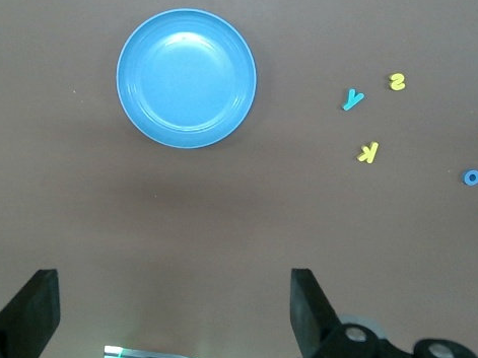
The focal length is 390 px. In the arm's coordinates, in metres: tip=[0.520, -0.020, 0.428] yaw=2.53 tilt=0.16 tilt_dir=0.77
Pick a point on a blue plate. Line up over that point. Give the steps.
Blue plate: pixel (185, 68)
Spot straight below the gripper: (202, 101)
Offset right in the image ~ -0.024 m
Offset up in the image ~ 0.048 m
Image right, in the arm's axes = (cos(yaw), sin(yaw)) = (cos(2.53), sin(2.53)) = (-0.819, 0.574)
Image up, in the arm's axes = (-sin(yaw), cos(yaw)) = (-0.574, -0.819)
Move = offset right * image right + offset up * image up = -0.024 * (-0.819, 0.574) + 0.048 * (-0.574, -0.819) = (-0.008, -0.053) m
New position = tip + move = (0.520, -0.020) + (-0.008, -0.053) = (0.512, -0.073) m
Length of the move = sqrt((-0.008)**2 + (-0.053)**2) = 0.054 m
Lined up before moving (within 0.02 m)? 0.054 >= 0.02, so no
